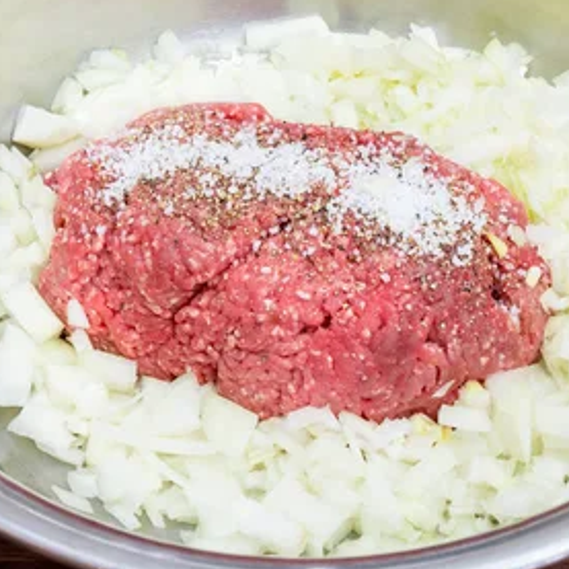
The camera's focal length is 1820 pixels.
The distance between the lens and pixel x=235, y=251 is 19.2in.
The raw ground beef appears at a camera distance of 19.1in.
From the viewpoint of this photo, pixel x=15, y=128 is 21.8in away.
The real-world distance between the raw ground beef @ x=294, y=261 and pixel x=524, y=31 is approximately 5.0in.
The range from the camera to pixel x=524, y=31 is 22.4in.
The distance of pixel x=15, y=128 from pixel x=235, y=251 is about 4.0in.
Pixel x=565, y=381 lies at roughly 19.7in from the camera.
